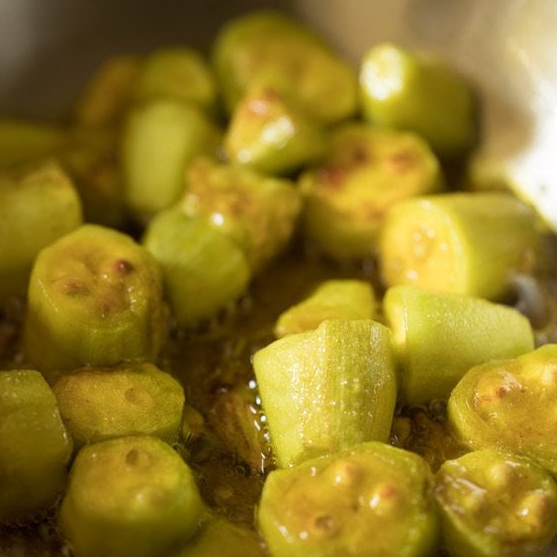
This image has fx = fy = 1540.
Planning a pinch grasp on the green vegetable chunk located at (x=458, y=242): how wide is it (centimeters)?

The real width of the green vegetable chunk located at (x=458, y=242) is roughly 1.9 cm.

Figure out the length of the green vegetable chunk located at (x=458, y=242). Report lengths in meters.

The overall length of the green vegetable chunk located at (x=458, y=242) works out to 0.029 m.

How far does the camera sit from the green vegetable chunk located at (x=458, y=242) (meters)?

The green vegetable chunk located at (x=458, y=242) appears at a camera distance of 0.281 m.

